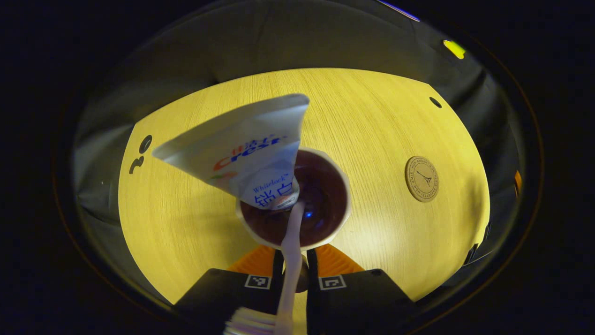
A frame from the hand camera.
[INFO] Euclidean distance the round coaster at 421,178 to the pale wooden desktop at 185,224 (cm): 39.3
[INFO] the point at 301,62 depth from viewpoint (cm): 26.3
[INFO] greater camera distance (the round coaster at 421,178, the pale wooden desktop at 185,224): round coaster
